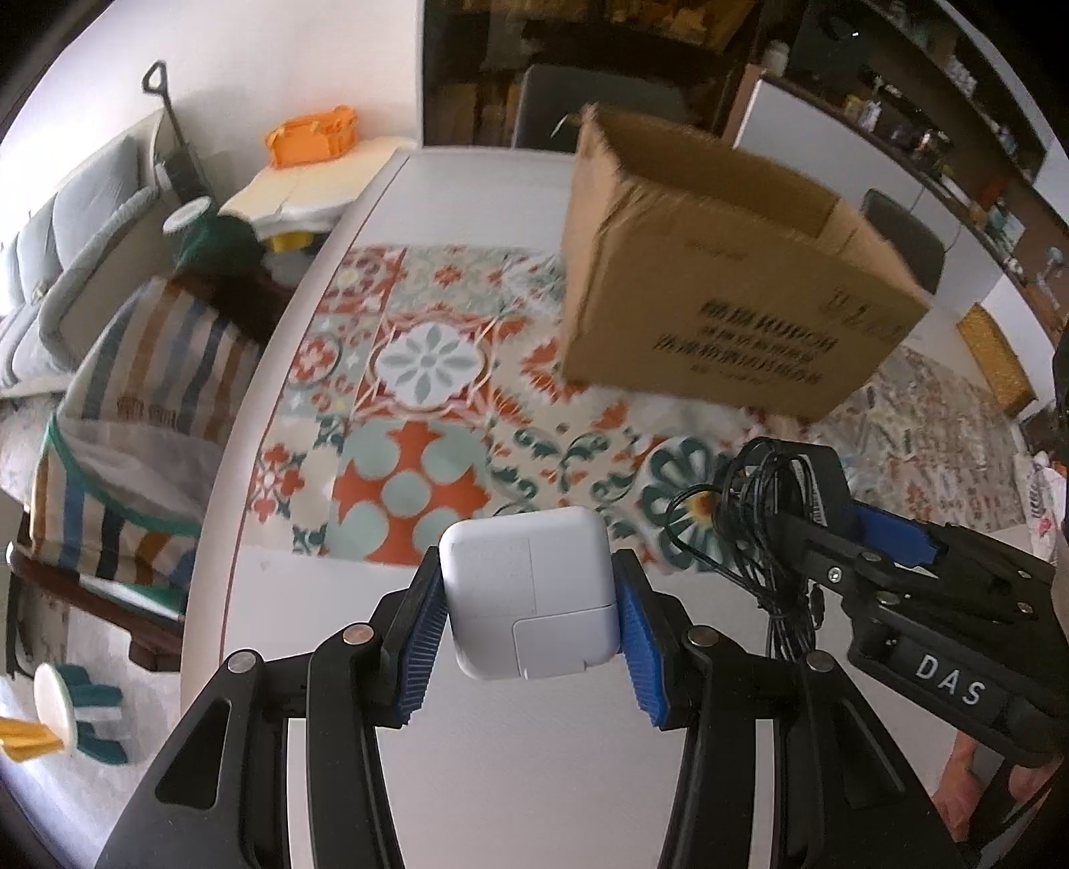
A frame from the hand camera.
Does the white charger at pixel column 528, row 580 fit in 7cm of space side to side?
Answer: yes
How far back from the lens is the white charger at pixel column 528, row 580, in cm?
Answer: roughly 9.8cm
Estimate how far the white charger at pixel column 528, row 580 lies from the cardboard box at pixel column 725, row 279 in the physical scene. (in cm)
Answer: roughly 17.9cm
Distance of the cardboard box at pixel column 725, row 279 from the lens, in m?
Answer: roughly 0.182m
